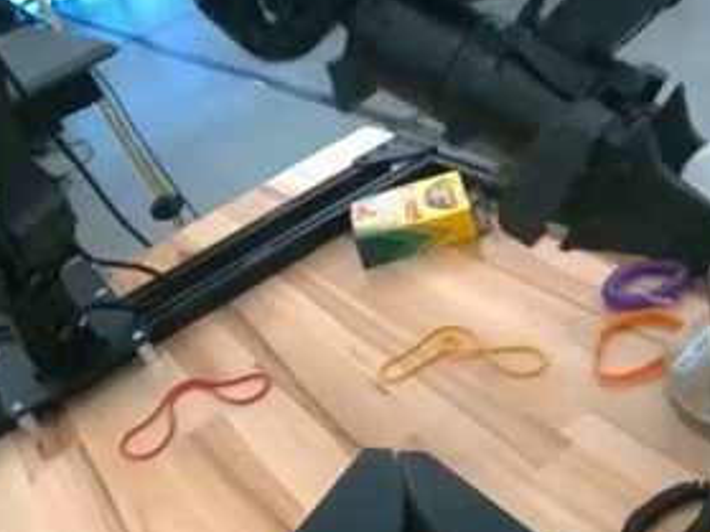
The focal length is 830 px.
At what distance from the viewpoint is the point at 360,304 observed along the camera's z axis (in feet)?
2.111

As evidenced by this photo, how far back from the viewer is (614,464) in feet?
1.423

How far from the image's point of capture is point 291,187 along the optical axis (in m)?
0.861

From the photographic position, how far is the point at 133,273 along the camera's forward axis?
2.588ft

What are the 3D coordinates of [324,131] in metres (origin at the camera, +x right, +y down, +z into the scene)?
(-0.122, -0.510, 3.218)

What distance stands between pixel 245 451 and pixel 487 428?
0.160 metres

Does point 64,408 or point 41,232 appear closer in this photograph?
point 41,232

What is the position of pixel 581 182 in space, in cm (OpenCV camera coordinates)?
(8.9, -3.2, 33.0)

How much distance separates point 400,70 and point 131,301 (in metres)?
0.410

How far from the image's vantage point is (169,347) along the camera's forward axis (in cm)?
67.6

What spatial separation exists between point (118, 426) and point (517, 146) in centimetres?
37.4

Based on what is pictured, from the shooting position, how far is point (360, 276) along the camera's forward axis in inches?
26.66

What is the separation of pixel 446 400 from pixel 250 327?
20.8 cm

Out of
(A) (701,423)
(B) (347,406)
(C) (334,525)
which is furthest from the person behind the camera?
(B) (347,406)

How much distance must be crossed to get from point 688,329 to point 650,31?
9.580ft

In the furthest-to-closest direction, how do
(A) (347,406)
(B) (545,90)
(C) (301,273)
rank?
(C) (301,273), (A) (347,406), (B) (545,90)

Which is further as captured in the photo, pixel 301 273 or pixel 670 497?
pixel 301 273

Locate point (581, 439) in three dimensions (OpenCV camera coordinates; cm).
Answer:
(12.6, 9.7, 45.6)

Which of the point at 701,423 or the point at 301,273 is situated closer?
the point at 701,423

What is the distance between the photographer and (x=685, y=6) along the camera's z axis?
3.253 m

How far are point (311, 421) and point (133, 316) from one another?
8.82 inches

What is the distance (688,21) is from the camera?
3114 mm

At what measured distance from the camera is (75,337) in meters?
0.655
